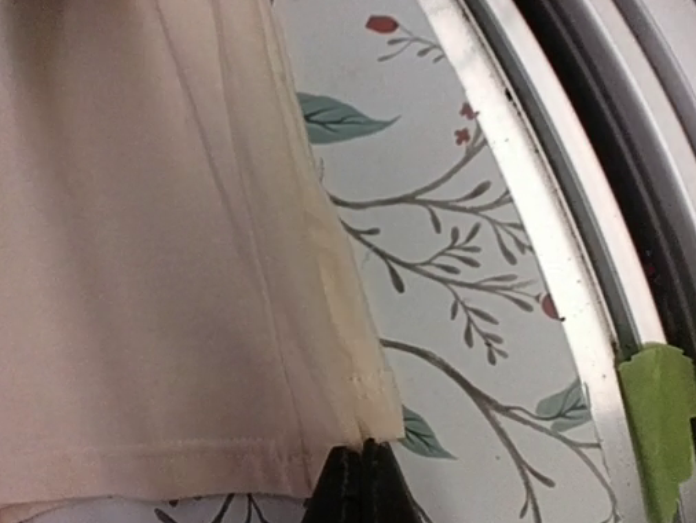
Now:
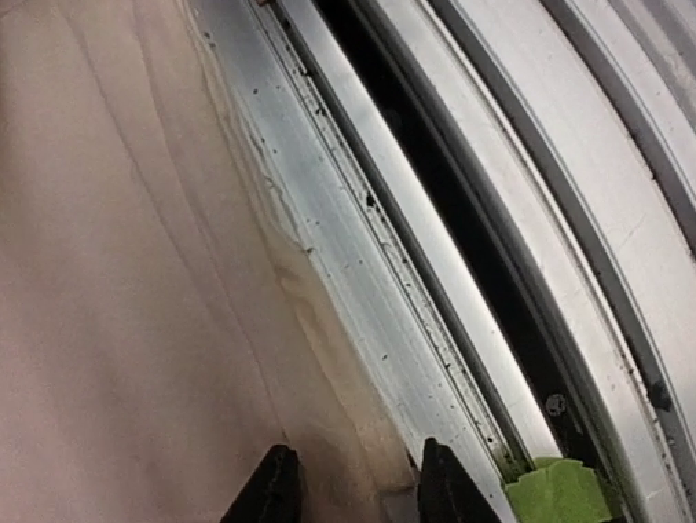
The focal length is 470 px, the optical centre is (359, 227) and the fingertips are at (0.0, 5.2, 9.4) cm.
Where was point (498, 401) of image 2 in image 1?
[616, 282]
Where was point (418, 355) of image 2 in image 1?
[551, 231]
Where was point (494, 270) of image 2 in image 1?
[613, 164]
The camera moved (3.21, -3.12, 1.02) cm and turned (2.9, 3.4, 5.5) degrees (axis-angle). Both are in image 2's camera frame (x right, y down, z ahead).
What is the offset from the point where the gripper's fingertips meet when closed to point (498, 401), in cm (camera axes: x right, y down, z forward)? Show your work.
Same point in image 1: (616, 282)
Lens distortion: too large to triangulate
Depth: about 11.6 cm
Right of the camera: about 3.7 cm
Down from the camera: about 4.6 cm
From the fingertips = (right, down, depth) - fingertips = (3.7, 4.6, 11.6) - (0.0, 5.2, 9.4) = (3.7, -0.6, 2.2) cm
Would closing now pinch that exact spot? no
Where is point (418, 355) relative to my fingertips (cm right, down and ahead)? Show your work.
Same point in image 1: (551, 231)
Lens distortion: small
Without the rotation = (551, 231) rotated by (-2.9, -3.4, -5.5) degrees = (520, 238)
Parallax in y = 238 - 355 = -117 px
Pixels from centre = 238 - 227 = 11 px
Depth = (focal length * move down - pixels from centre * move ahead) / parallax = (470 * (-3.12) - 11 * 1.02) / (-117) = (-1466.4 - 11.22) / (-117) = -1477.62 / (-117) = 12.6 cm
Right of the camera: about 1.6 cm
Down from the camera: about 3.6 cm
From the fingertips = (right, down, depth) - fingertips = (1.6, 3.6, 12.6) - (0.0, 5.2, 9.4) = (1.6, -1.6, 3.2) cm
Would closing now pinch that exact spot? no
